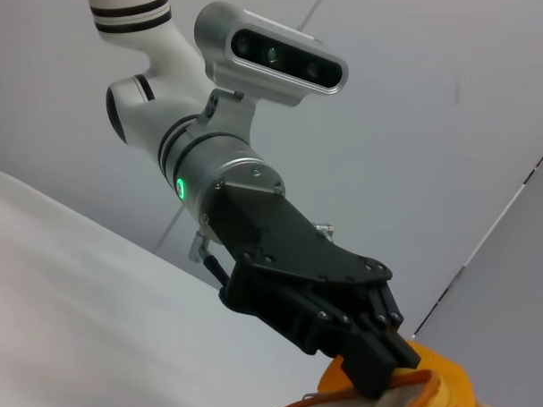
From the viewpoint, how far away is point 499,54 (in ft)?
2.644

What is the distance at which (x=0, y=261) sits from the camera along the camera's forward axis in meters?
0.523

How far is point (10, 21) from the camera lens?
2.265 ft

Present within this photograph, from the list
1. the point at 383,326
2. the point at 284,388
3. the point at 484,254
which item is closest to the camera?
the point at 383,326

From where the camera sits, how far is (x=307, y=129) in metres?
0.792

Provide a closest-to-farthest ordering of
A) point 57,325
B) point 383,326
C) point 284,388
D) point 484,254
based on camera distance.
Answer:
point 383,326, point 57,325, point 284,388, point 484,254

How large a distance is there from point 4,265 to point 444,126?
624mm

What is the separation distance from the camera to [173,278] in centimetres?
76.1

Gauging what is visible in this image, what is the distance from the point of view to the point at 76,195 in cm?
76.8

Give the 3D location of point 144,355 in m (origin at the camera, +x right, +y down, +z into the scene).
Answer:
(-0.124, 0.149, 0.534)

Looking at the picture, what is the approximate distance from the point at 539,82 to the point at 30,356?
781 mm

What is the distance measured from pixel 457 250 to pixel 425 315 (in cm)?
12.3

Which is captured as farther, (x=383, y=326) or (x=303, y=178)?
(x=303, y=178)

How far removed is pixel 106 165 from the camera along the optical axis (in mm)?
763

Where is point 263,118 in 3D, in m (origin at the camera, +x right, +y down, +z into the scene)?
(-0.012, -0.122, 0.776)

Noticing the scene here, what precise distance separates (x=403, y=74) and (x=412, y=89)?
0.085ft

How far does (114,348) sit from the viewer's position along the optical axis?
1.682 ft

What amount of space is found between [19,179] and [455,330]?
0.676 m

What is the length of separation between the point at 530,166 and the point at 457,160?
0.128 m

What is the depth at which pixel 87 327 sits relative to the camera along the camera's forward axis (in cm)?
51.5

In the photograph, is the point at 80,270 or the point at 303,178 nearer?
the point at 80,270

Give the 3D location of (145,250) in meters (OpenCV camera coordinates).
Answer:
(-0.183, 0.068, 0.789)

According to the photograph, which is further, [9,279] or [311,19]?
[311,19]
